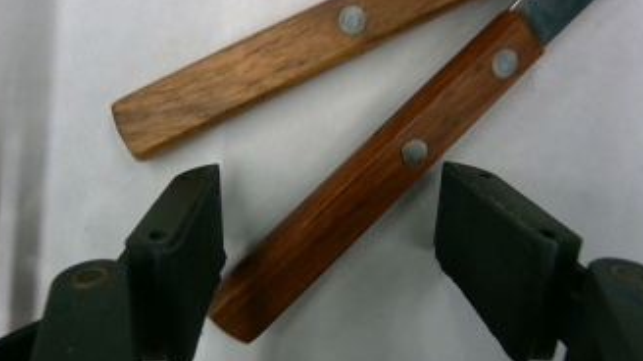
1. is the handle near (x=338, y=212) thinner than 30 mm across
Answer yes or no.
yes
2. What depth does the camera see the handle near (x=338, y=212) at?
roughly 9.7 cm
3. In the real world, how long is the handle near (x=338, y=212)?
roughly 9.8 cm
